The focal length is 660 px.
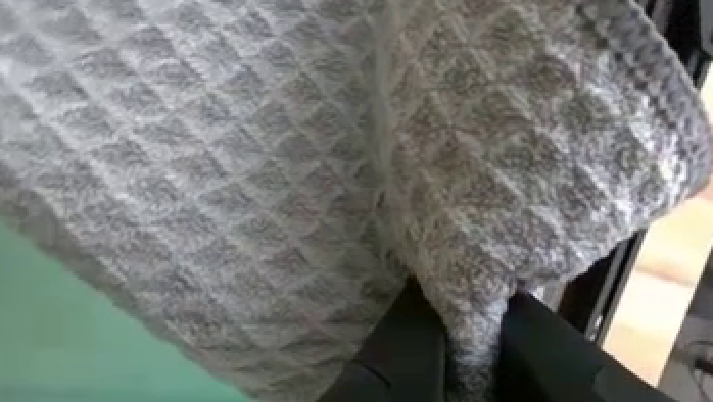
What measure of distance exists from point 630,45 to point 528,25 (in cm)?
1.6

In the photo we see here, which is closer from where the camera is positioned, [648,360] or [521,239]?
[521,239]

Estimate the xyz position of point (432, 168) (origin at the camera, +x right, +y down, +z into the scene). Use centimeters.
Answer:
(1.2, -0.5, 10.4)

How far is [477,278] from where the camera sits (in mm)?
95

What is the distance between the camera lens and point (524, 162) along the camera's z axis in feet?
0.32

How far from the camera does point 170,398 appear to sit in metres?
0.23

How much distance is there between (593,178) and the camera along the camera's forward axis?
97 mm

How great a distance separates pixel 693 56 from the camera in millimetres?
308

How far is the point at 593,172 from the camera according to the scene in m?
0.10

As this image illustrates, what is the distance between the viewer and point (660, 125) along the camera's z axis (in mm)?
98

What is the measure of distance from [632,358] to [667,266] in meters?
0.06

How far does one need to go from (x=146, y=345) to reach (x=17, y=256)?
0.05 meters

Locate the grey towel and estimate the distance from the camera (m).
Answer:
(458,317), 0.088 m

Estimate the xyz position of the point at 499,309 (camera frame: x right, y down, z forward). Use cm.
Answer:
(2.0, 1.5, 9.1)

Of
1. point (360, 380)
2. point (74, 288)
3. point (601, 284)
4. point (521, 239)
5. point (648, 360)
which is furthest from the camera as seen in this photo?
point (648, 360)

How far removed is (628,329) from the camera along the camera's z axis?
0.37 m

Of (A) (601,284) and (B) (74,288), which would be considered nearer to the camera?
(B) (74,288)

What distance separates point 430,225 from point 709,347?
218.4 cm
